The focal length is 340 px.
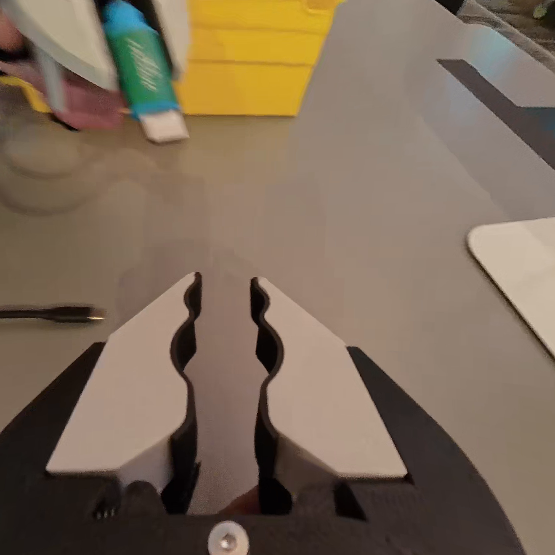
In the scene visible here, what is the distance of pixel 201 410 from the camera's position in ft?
0.59

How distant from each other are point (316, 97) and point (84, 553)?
468mm

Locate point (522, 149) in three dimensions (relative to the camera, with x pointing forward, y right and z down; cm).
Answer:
(44.3, 26.6, -13.9)

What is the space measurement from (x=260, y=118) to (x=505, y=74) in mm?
409

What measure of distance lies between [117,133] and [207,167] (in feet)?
0.32

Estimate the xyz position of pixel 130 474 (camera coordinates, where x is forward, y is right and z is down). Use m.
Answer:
(0.056, -0.028, 0.037)

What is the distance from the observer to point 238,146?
343 millimetres

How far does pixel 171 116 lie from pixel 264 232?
16.0 centimetres

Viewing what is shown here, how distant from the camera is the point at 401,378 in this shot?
0.736 ft

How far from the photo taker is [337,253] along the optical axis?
28.2 cm

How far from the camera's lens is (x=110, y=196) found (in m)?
0.27

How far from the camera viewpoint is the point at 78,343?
18.7 centimetres

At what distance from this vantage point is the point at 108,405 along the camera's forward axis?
0.07 metres

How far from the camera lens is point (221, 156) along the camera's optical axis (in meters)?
0.33

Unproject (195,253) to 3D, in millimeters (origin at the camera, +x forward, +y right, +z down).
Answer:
(250, -64, -18)

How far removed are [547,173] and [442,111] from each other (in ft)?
0.44

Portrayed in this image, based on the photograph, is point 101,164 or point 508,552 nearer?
point 508,552

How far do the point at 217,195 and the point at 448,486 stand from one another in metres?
0.27

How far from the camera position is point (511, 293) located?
0.946ft

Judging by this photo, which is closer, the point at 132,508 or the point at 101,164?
the point at 132,508
